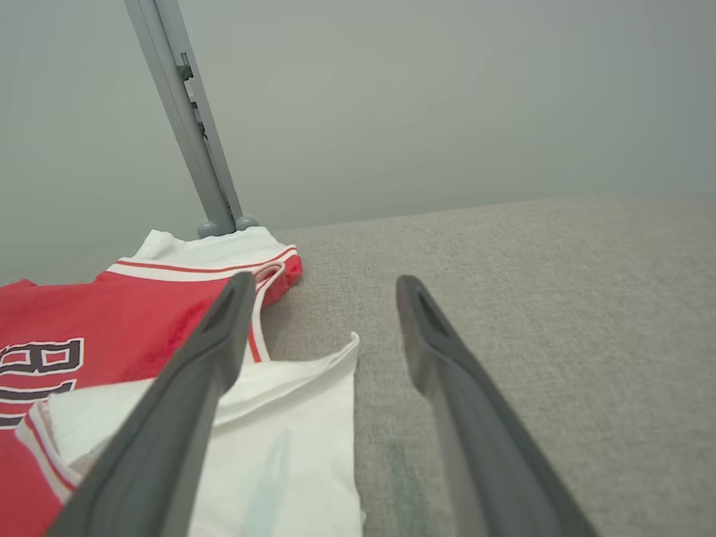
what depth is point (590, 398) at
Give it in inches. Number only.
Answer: 6.6
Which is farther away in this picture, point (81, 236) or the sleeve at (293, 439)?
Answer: point (81, 236)
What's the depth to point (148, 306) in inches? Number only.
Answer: 9.2
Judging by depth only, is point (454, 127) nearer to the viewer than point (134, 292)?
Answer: nope
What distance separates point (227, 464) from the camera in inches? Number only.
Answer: 5.8
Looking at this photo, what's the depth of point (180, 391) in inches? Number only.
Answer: 2.7
